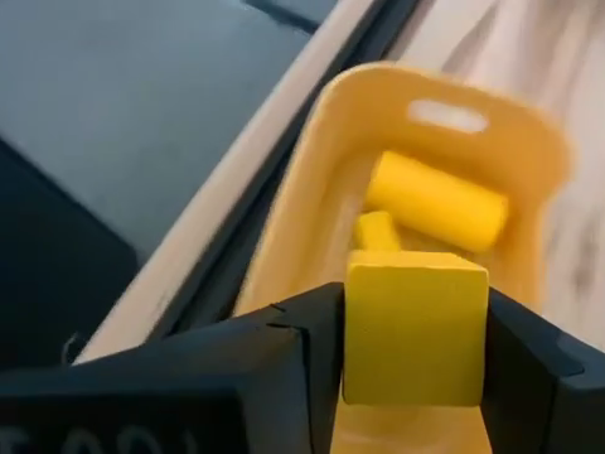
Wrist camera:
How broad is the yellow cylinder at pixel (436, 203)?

29 millimetres.

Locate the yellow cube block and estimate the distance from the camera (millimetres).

(414, 327), 84 millimetres

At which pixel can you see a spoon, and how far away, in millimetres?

Not in this picture.

